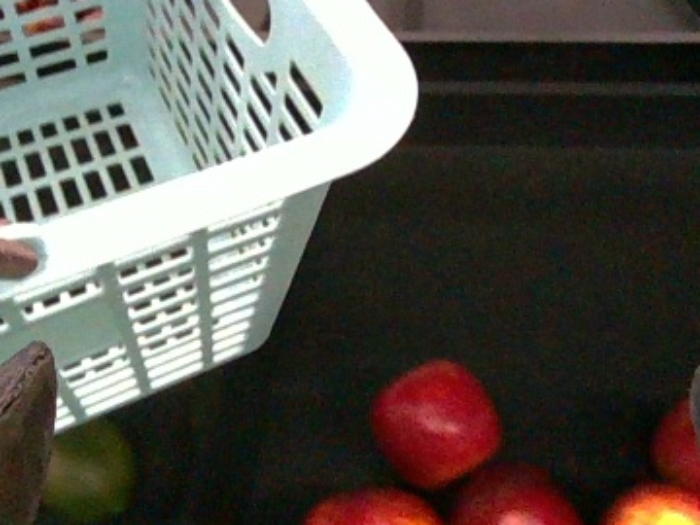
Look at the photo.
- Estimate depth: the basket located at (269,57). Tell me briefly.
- That's 28.7 cm.
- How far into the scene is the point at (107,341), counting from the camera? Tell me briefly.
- The camera is 28.1 cm from the point at (107,341).
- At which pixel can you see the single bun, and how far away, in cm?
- I can't answer that: there isn't a single bun in the photo.
